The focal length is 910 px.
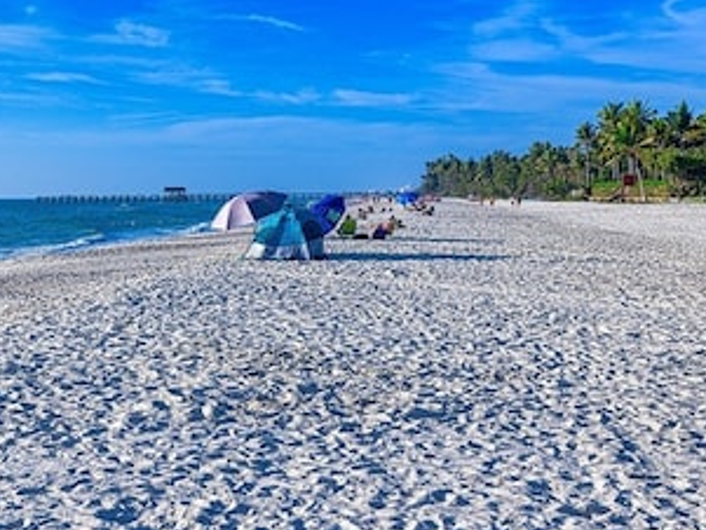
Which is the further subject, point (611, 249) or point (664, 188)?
point (664, 188)

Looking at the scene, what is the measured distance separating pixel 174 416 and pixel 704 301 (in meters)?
9.75

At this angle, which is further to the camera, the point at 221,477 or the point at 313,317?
the point at 313,317

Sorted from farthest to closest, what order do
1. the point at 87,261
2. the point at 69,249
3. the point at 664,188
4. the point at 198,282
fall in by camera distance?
the point at 664,188 → the point at 69,249 → the point at 87,261 → the point at 198,282

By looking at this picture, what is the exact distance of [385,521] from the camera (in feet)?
17.5

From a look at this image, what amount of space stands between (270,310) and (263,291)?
8.00ft

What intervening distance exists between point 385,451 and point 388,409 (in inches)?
47.7

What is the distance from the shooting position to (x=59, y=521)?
5.29 metres

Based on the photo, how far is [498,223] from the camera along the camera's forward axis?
147 ft

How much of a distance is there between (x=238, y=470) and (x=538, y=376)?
12.8 feet

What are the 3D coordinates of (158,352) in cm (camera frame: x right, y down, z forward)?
(-225, 101, 1051)

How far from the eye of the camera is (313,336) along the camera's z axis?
11549 mm

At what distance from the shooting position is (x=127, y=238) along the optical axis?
48921 millimetres

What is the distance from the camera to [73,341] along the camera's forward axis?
1141cm

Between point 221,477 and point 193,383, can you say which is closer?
point 221,477

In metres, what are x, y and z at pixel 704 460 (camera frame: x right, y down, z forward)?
(2.38, 1.32, 6.48)

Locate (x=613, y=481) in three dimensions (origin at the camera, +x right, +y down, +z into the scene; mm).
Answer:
(1645, 1370, 6041)

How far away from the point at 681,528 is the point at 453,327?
278 inches

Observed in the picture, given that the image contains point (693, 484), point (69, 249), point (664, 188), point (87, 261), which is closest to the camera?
point (693, 484)

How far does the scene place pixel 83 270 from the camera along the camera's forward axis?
2483 cm

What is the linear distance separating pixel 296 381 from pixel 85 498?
3.50 metres

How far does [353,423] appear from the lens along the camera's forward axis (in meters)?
7.47

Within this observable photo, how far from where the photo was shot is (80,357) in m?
10.3
